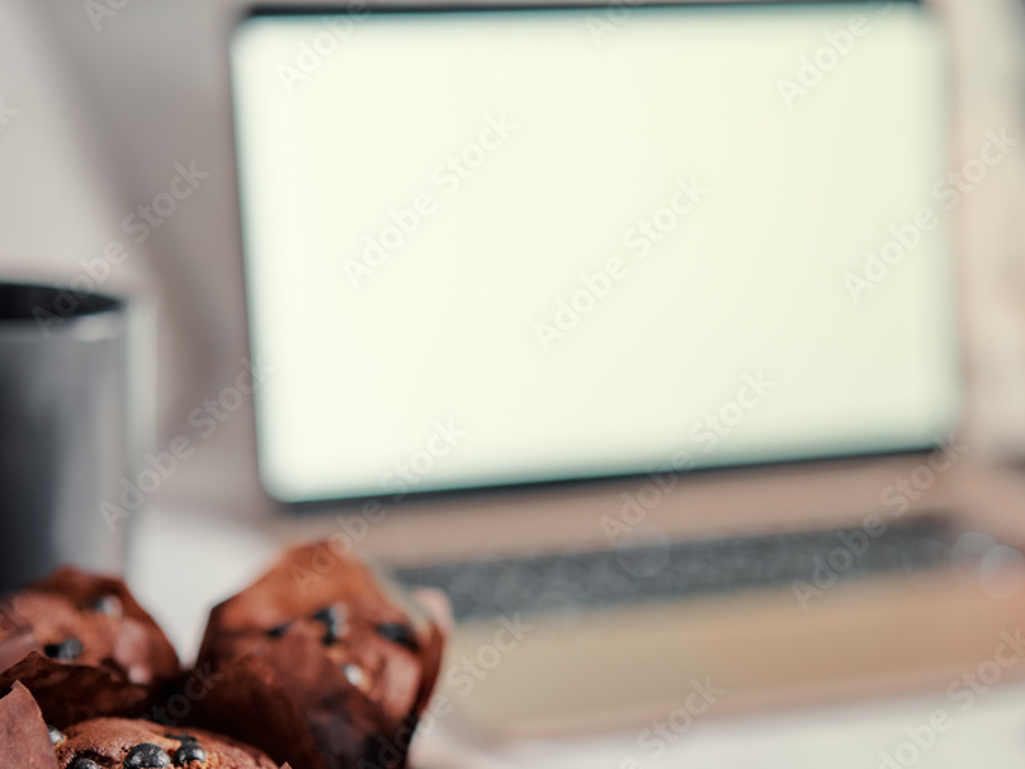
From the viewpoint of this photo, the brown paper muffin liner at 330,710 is 592 mm away.
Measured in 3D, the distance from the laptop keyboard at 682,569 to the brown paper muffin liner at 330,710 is 287 mm.
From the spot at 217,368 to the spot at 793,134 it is 266 mm.
